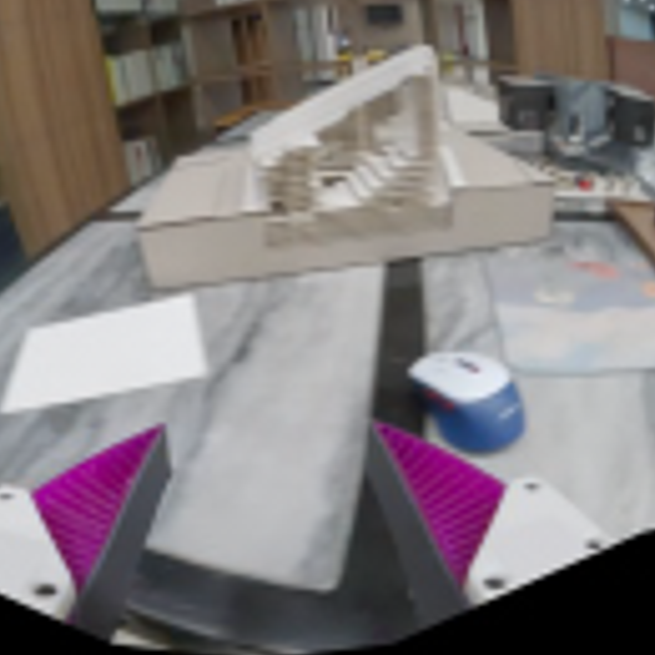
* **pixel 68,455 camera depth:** 30.9 cm.
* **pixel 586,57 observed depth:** 223.1 cm.
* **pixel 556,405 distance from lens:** 33.8 cm.
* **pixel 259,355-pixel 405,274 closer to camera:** Pixel 259,355.
